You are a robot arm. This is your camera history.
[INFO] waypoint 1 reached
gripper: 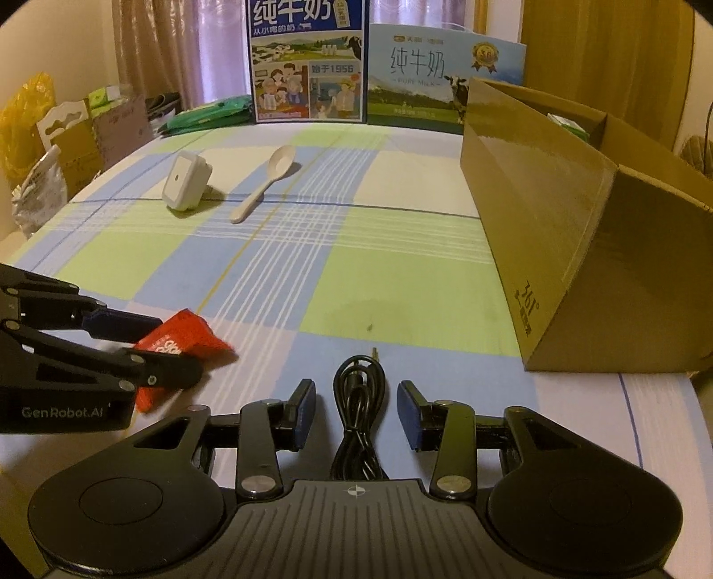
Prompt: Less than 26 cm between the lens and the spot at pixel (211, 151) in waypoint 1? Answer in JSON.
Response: {"value": false}

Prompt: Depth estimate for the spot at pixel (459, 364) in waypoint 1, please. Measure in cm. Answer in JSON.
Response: {"value_cm": 19}

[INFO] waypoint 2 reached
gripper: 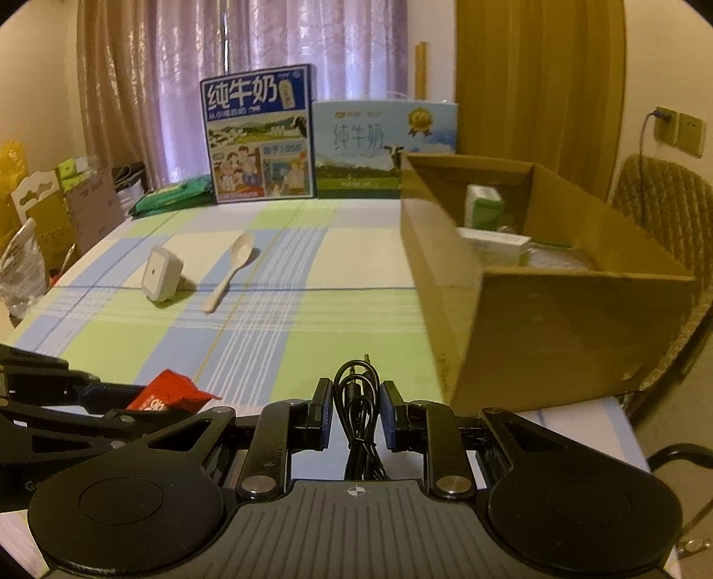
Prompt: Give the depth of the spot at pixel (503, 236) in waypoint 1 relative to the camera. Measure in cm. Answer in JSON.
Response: {"value_cm": 24}

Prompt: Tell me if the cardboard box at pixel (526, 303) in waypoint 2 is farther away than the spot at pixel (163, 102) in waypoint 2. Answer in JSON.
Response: {"value": false}

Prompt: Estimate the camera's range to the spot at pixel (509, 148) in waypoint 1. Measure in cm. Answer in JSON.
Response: {"value_cm": 21}

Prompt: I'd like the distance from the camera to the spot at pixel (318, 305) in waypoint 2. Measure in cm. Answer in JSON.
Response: {"value_cm": 37}

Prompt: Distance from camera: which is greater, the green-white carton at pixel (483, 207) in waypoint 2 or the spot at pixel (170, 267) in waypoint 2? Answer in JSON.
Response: {"value": "spot at pixel (170, 267) in waypoint 2"}

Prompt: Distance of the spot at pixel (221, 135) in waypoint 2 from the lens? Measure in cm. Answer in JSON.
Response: {"value_cm": 57}

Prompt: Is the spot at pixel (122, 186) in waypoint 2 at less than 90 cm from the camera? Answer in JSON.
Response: {"value": false}

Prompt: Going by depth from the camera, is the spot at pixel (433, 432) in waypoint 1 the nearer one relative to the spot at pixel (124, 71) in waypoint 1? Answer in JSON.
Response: {"value": true}

